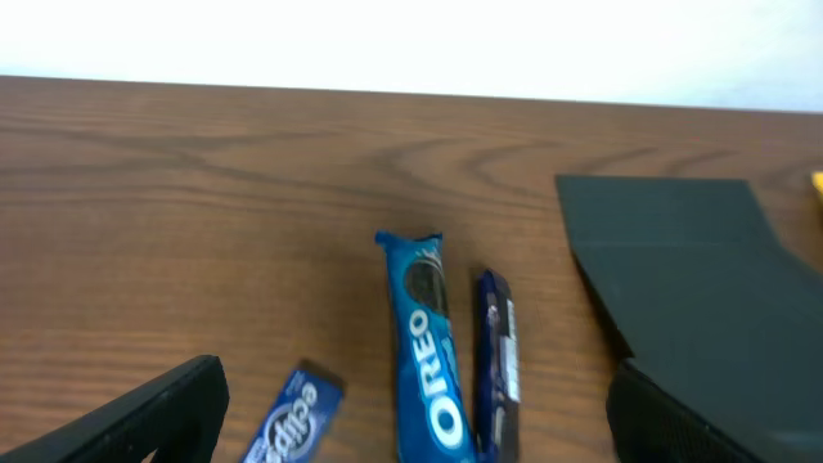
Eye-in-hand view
If a pointer moved straight across the picture from left to right, would it pass the small blue Eclipse gum packet at (292, 430) before the blue Oreo packet at (435, 441)?
Yes.
Someone behind the camera has a finger on the small blue Eclipse gum packet at (292, 430). Should I tell them to slide it left or right to reach the blue Oreo packet at (435, 441)?
Right.
